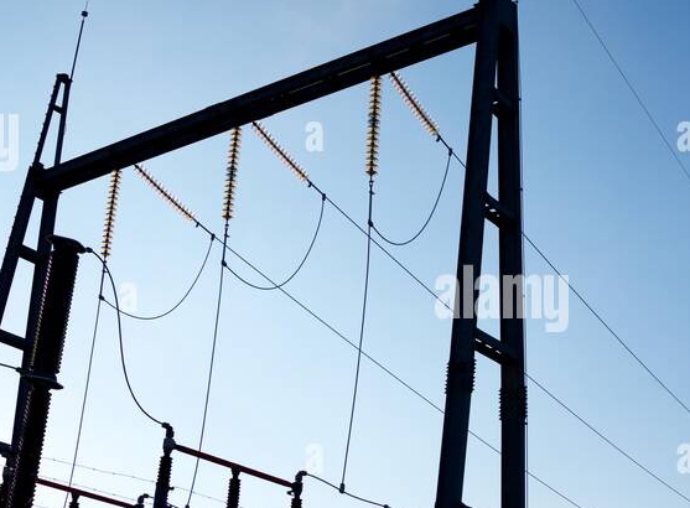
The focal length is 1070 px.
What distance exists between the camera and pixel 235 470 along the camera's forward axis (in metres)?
24.7

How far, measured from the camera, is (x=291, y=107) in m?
14.8

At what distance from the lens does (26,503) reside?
67.8 feet

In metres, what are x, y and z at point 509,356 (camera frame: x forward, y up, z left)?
(11.83, -1.14, -1.85)

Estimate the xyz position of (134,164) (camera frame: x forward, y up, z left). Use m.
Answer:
(16.40, 1.27, 3.01)

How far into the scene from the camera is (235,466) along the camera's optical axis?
23.9 m

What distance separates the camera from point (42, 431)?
2069 centimetres

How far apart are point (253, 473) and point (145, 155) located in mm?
10169

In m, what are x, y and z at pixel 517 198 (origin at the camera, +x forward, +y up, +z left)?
(12.74, 0.66, -2.07)

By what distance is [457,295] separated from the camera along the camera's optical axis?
36.4ft

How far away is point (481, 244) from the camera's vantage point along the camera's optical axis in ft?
37.8

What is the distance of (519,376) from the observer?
465 inches

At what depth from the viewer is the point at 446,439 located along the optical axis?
1047 cm

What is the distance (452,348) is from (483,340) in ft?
2.82
